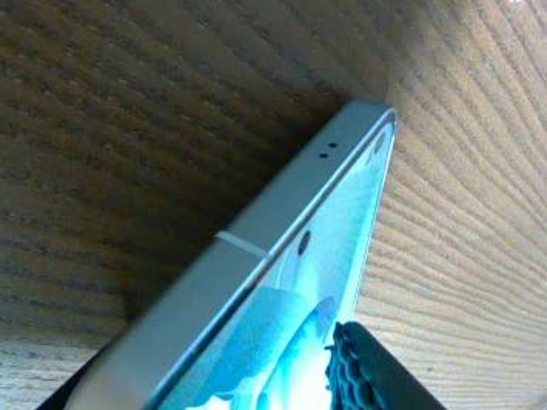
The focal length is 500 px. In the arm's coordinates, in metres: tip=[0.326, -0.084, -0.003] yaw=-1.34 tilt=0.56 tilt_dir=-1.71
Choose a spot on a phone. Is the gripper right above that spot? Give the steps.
Phone: pixel (208, 379)
Where the gripper would land: (233, 350)
Offset right in the image ≈ -0.012 m
Offset up in the image ≈ 0.026 m, after correcting for the viewing angle (in raw pixels, the point is below the landing spot)
Image right, in the arm's axes = (cos(yaw), sin(yaw)) = (cos(-1.34), sin(-1.34)) = (0.229, -0.973)
Image up, in the arm's axes = (-sin(yaw), cos(yaw)) = (0.973, 0.229)
Move = offset right × image right + offset up × image up = -0.012 × (0.229, -0.973) + 0.026 × (0.973, 0.229) = (0.023, 0.018) m
New position = tip + move = (0.326, -0.084) + (0.023, 0.018) = (0.349, -0.066) m
Length of the move = √(0.023² + 0.018²) = 0.029 m
Lined up (within 0.02 m)? 0.029 ≥ 0.02, so no
